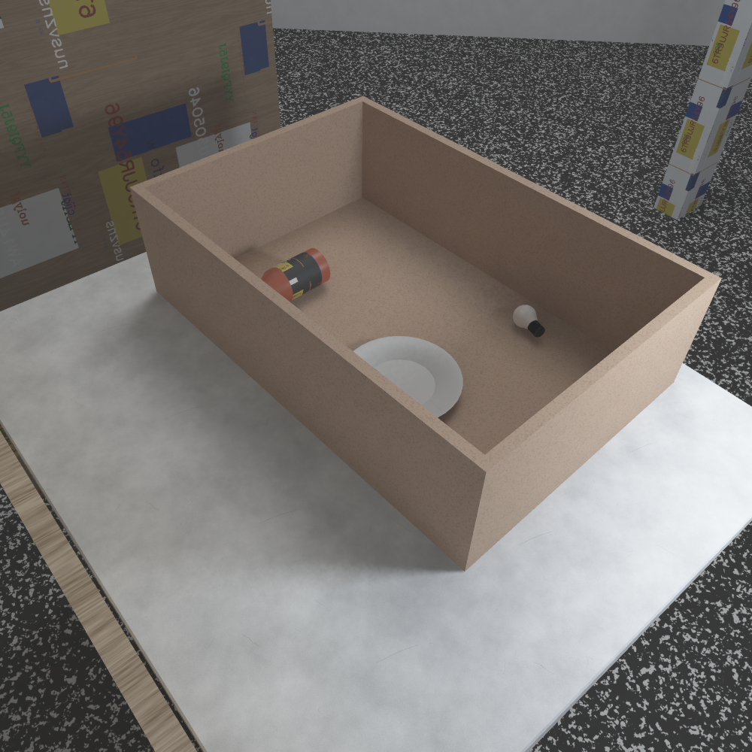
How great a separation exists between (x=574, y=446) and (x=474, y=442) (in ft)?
0.419

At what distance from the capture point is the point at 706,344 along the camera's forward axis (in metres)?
2.050

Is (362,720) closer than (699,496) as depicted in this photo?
Yes

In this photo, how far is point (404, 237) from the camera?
44.56 inches

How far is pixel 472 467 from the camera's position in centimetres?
62.2

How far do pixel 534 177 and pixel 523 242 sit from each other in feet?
5.972

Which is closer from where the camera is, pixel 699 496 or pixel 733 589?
pixel 699 496

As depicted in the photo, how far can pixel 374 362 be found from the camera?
927 mm

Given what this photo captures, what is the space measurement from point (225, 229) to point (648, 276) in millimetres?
583

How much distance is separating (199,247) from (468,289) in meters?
0.400

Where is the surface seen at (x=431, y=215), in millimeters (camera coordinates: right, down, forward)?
(85, -247, 1100)

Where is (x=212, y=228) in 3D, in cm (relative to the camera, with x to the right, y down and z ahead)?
(-23.4, -21.1, 102.3)

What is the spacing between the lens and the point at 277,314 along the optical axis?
76.6cm

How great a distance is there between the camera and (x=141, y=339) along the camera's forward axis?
96.2 centimetres

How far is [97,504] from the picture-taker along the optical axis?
780 mm

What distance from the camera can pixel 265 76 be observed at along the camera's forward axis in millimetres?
1400

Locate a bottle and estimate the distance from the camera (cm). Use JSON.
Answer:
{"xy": [298, 274], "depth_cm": 98.9}

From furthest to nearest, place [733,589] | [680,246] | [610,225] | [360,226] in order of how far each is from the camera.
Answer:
[680,246]
[733,589]
[360,226]
[610,225]
